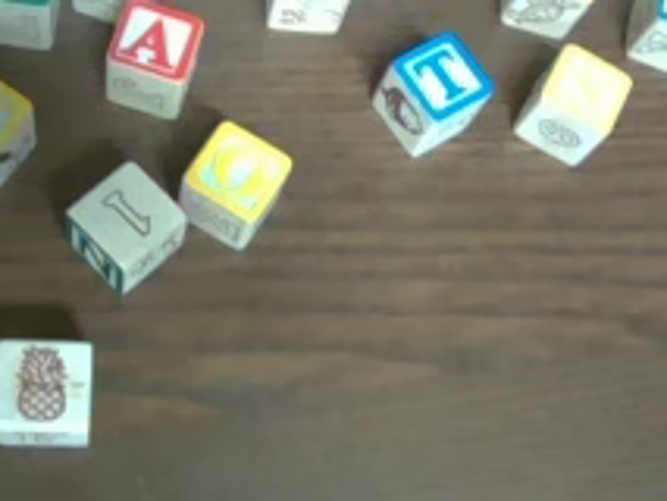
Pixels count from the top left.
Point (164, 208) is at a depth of 34.7 centimeters.
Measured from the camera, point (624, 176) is 43.2 centimeters away.
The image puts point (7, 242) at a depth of 36.2 centimeters.
